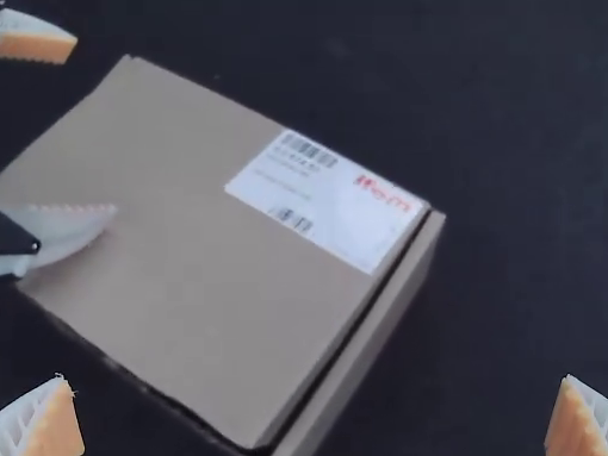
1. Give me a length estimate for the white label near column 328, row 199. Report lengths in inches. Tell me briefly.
That's around 2.7 in.
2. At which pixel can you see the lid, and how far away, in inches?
column 204, row 266, 10.2 in
